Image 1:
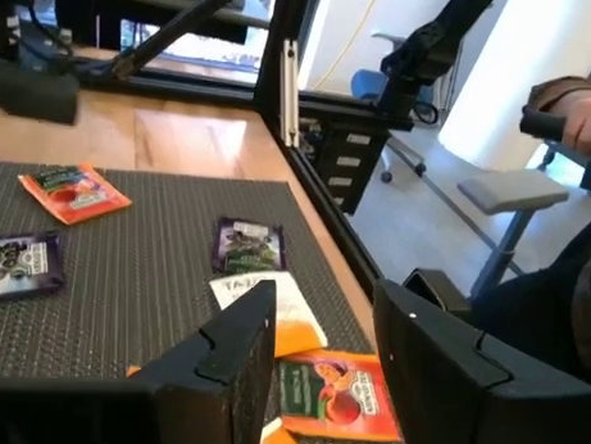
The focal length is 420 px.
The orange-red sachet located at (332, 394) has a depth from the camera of 0.27 m.
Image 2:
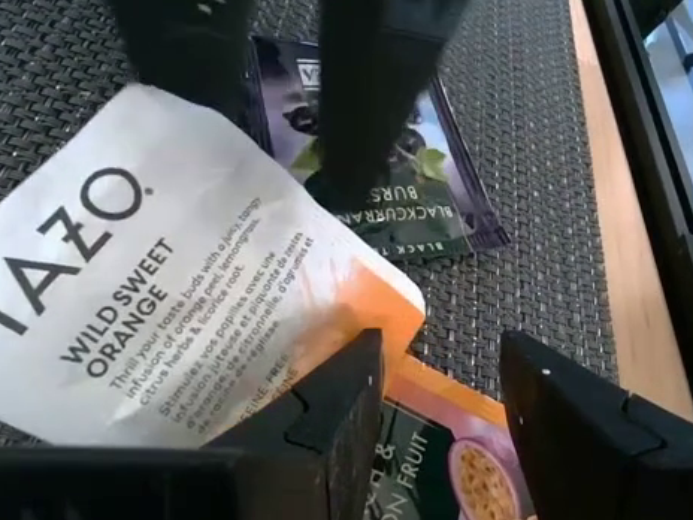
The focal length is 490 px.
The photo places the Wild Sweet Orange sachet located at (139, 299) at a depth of 0.09 m.
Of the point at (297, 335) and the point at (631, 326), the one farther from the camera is the point at (631, 326).
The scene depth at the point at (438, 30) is 0.08 m.
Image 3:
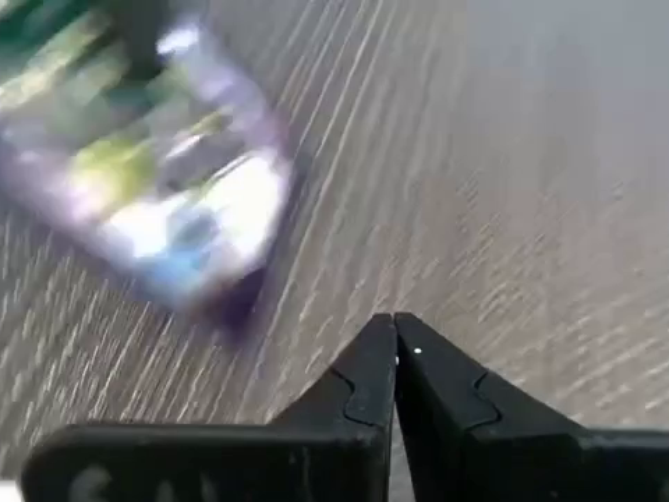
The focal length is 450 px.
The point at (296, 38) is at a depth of 0.20 m.
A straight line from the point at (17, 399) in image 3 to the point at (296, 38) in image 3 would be 0.17 m long.
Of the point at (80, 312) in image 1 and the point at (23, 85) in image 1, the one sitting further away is the point at (80, 312) in image 1.
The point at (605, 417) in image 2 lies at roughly 0.06 m from the camera.
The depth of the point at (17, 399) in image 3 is 0.11 m.
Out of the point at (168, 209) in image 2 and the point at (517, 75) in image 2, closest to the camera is the point at (168, 209) in image 2.
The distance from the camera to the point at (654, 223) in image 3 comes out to 0.18 m.
